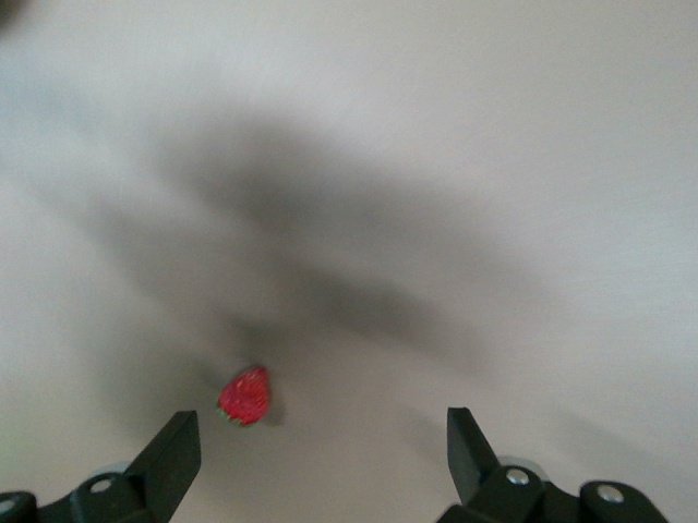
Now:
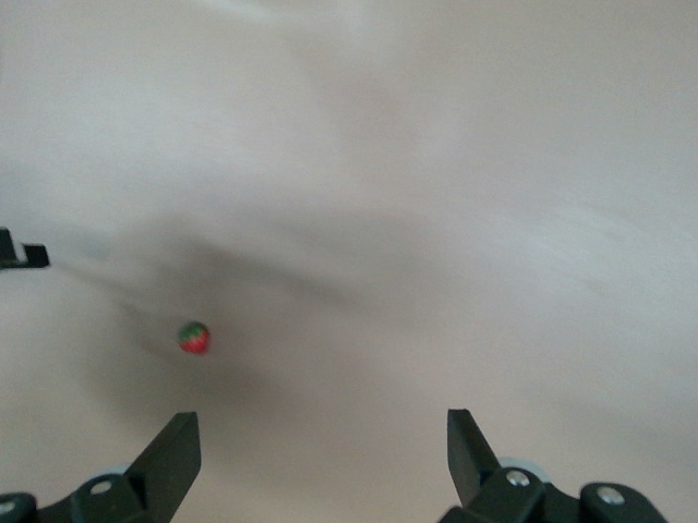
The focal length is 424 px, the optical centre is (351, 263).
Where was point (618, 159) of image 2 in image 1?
out of view
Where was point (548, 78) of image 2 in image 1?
out of view
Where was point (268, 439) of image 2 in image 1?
out of view
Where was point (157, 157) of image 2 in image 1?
[311, 104]
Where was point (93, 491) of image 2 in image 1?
on the gripper
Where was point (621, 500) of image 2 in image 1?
on the gripper
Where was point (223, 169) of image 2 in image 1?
[438, 140]
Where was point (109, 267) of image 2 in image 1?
[198, 282]
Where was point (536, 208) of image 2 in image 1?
out of view
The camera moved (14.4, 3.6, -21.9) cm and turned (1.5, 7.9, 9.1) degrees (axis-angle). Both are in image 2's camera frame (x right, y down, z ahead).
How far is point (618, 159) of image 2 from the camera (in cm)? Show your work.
Same point in image 1: out of view, so can't triangulate
Depth by eye ≈ 37.5 cm
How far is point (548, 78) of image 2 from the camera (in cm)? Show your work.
Same point in image 1: out of view, so can't triangulate
Depth by eye ≈ 38.1 cm
